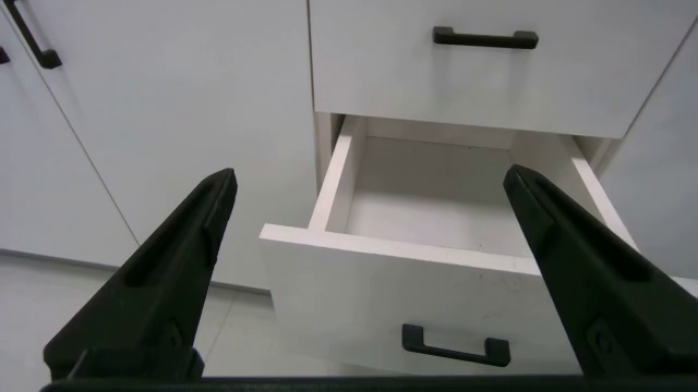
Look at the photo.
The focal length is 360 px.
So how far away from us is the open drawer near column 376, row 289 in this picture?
32.0 cm
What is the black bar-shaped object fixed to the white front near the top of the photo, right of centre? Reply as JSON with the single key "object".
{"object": "handle"}
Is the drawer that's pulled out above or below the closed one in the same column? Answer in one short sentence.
The pulled-out drawer is below the closed one.
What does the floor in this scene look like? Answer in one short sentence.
The floor is a pale, light grey surface with thin seams like tiles.
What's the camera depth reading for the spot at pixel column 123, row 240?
69.4 cm
